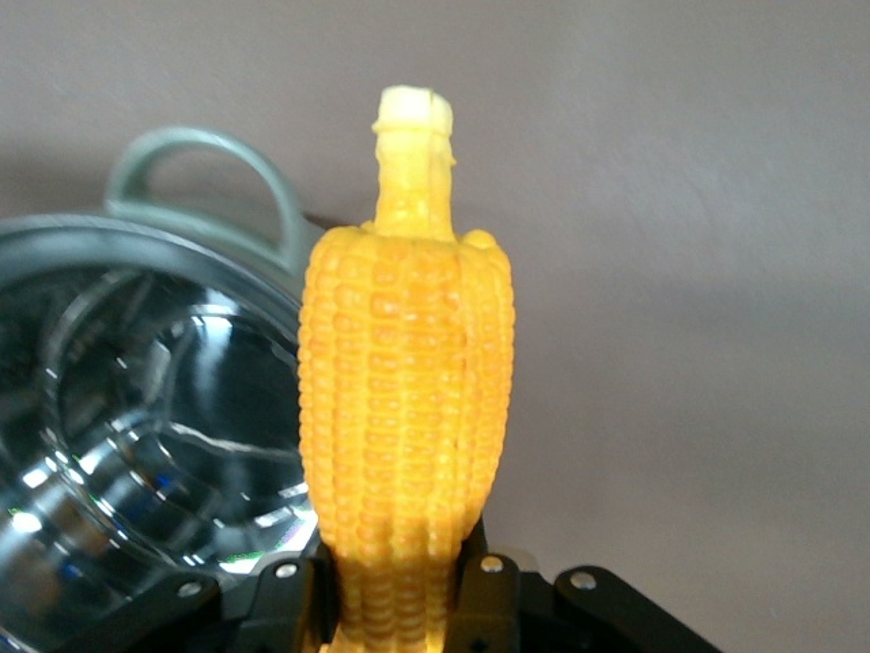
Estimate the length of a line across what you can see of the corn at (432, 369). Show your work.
Real size: about 4.7 cm
Edge pixels: (299, 369), (513, 369)
Size in the image = 513 - 299 = 214 px
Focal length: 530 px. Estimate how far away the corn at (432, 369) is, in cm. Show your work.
Depth = focal length * real size / size in the image = 530 * 4.7 / 214 = 11.6 cm
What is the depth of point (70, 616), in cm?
26.1
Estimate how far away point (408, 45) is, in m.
0.282
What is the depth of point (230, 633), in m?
0.103
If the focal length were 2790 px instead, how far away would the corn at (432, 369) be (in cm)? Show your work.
Depth = focal length * real size / size in the image = 2790 * 4.7 / 214 = 61.3 cm
